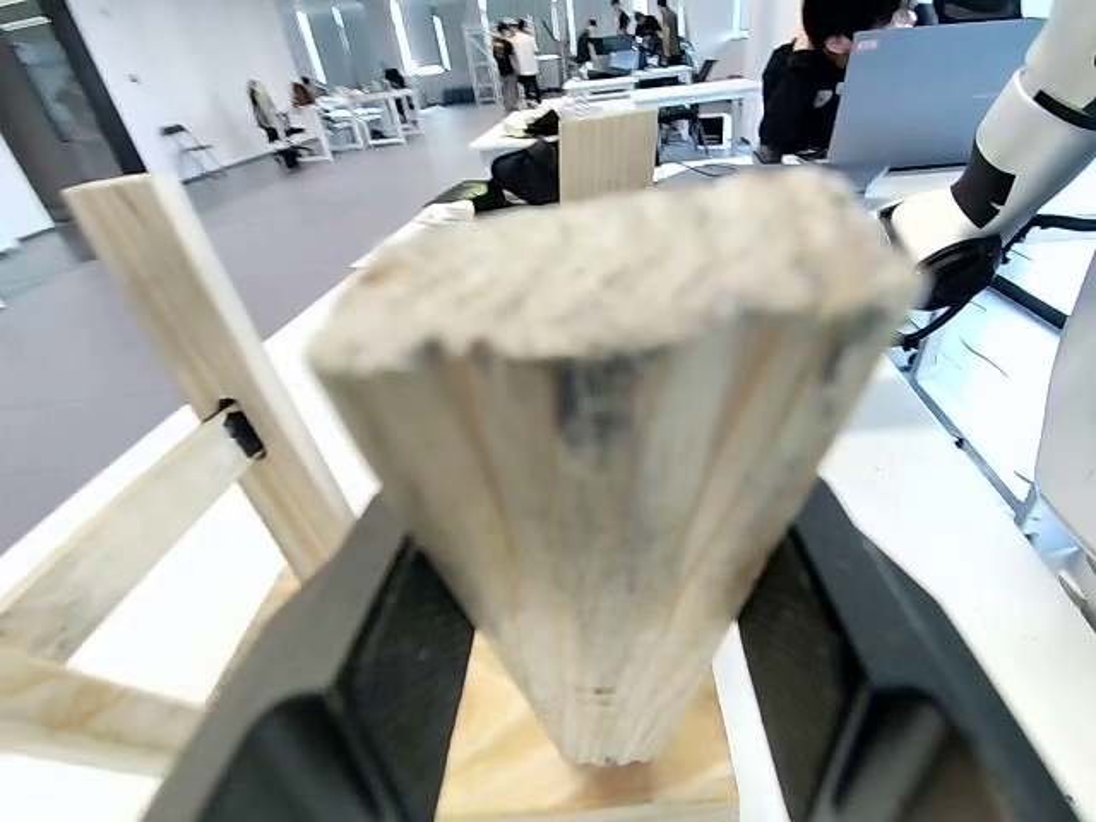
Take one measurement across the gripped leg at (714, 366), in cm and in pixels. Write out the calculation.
Actual size: about 5.9 cm
Edge pixels: (433, 562), (890, 244)
Size in the image = sqrt((890 - 433)^2 + (562 - 244)^2) = 557 px
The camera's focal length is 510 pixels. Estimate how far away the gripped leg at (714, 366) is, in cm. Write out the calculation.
Depth = focal length * actual size / size in the image = 510 * 5.9 / 557 = 5.4 cm
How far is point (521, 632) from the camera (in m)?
0.075
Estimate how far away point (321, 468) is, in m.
0.204
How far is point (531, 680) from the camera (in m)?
0.089
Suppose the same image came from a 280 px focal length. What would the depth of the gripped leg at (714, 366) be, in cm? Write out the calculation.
Depth = focal length * actual size / size in the image = 280 * 5.9 / 557 = 3.0 cm
